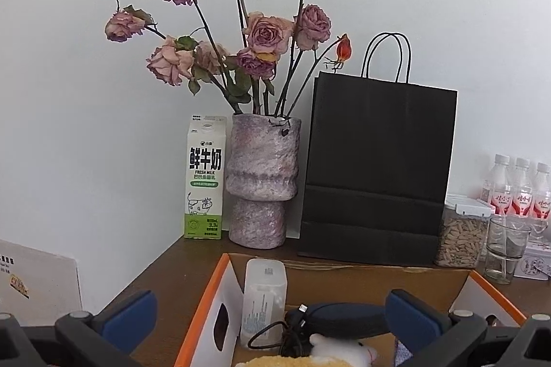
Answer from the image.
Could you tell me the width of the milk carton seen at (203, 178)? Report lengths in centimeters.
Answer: 7.1
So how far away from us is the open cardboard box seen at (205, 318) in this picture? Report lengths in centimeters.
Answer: 29.7
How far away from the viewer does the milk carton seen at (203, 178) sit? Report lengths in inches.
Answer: 26.1
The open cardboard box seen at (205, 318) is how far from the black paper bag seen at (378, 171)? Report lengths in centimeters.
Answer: 42.8
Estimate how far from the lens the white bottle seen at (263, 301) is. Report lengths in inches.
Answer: 13.4
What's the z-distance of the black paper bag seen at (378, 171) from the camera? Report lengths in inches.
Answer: 24.1
